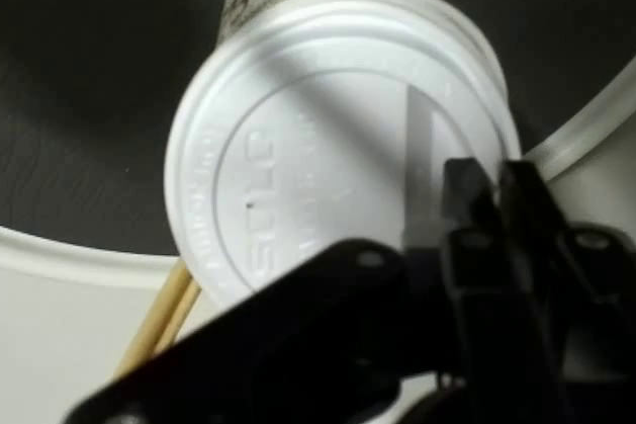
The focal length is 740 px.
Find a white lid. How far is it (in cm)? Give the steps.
Pixel: (345, 94)
Endpoints: (165, 179), (496, 78)
Size in pixels = sqrt((496 - 165)^2 + (179 - 78)^2) = 346 px
Real size ≈ 8.1 cm
Depth = focal length * real size / size in pixels = 740 * 8.1 / 346 = 17.3 cm
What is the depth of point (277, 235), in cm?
17.8
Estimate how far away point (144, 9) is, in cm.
29.1
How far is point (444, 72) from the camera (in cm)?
17.0
